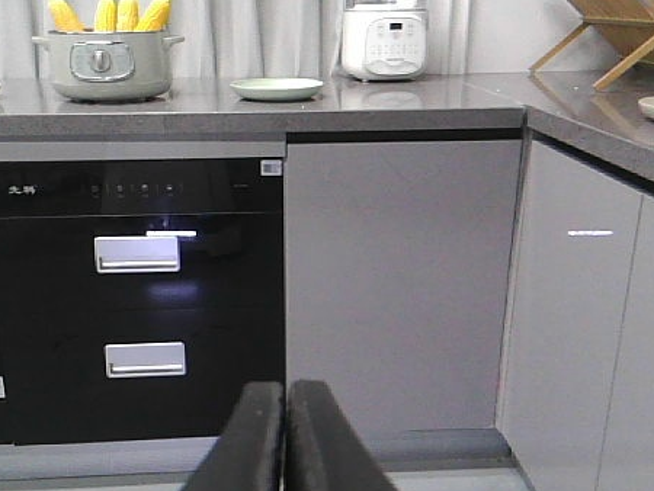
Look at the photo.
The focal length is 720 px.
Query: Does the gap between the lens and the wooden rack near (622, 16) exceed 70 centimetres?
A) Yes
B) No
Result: A
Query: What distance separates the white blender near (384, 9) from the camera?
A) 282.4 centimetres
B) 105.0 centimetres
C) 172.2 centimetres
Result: C
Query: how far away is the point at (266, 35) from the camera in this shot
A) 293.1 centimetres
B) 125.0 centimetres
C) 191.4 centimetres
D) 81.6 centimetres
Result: C
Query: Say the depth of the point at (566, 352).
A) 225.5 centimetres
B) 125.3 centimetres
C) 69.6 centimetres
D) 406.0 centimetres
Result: B
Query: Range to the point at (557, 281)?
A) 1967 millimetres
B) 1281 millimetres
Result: B
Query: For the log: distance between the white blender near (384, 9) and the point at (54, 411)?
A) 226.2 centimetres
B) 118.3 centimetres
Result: B
